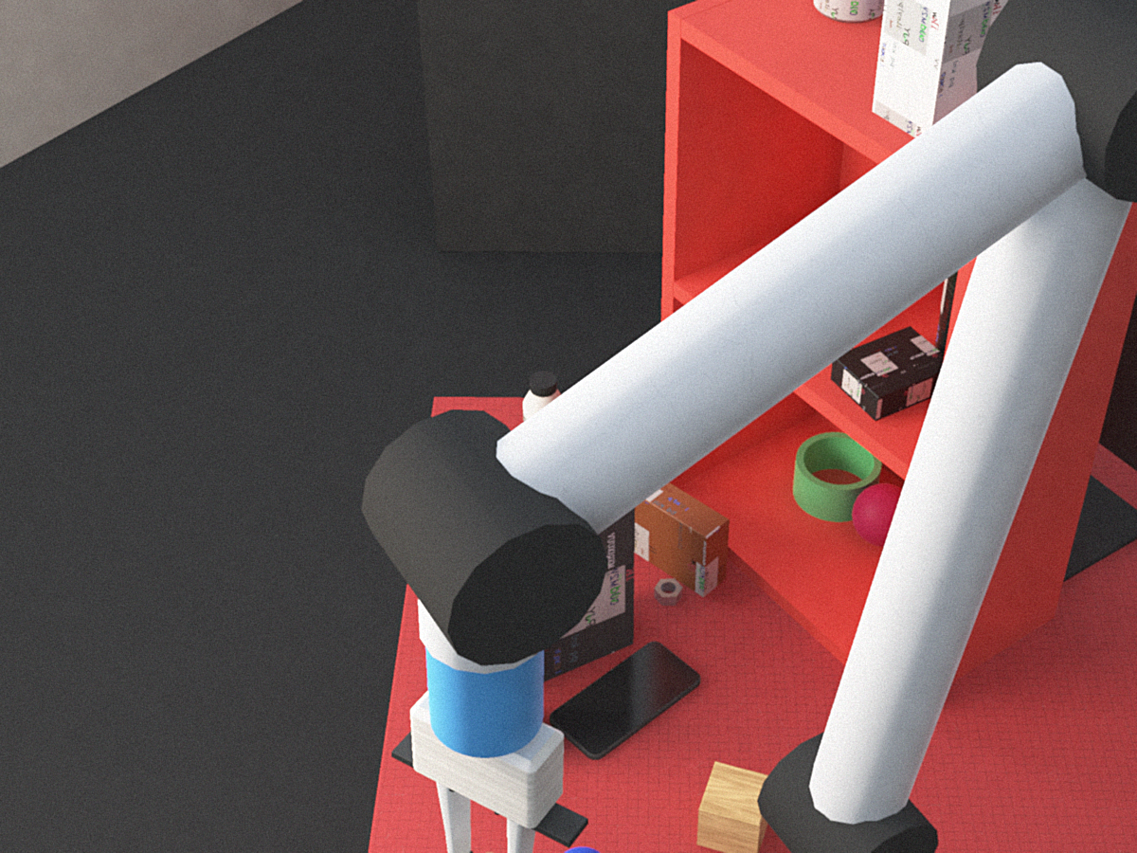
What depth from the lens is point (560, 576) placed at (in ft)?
3.019

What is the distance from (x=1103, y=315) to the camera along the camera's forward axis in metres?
1.479

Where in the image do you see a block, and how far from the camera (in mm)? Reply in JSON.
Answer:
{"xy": [731, 810], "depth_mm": 1534}

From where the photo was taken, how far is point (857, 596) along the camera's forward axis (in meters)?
1.775

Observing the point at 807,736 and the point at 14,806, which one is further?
the point at 14,806

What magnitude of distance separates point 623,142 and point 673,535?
176.7cm

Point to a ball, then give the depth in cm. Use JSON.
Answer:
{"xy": [875, 512], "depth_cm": 178.6}

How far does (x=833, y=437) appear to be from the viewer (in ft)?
6.191

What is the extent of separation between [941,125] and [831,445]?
0.959 m

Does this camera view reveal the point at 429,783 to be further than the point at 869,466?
No

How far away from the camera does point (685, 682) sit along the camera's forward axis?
1.706 meters

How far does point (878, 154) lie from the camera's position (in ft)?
4.469

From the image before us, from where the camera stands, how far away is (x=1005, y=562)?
1633mm

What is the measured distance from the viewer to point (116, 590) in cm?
290.5

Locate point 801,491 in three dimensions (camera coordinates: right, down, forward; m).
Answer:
(0.252, 0.070, 1.860)

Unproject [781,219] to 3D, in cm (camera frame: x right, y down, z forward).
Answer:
(21.7, -21.1, 175.1)

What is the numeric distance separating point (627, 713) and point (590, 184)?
1.962m

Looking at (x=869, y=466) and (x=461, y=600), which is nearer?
(x=461, y=600)

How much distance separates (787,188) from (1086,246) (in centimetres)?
74.6
